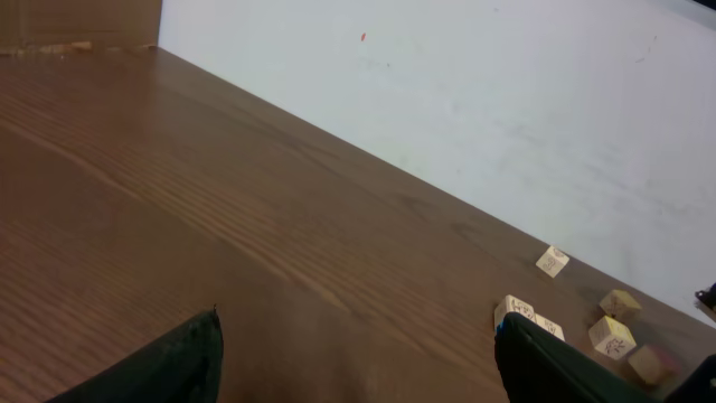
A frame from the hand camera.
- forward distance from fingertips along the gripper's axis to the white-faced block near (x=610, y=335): 9 inches.
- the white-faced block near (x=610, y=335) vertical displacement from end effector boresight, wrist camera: Down by 10 inches.
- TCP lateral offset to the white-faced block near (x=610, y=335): Right by 11 inches.
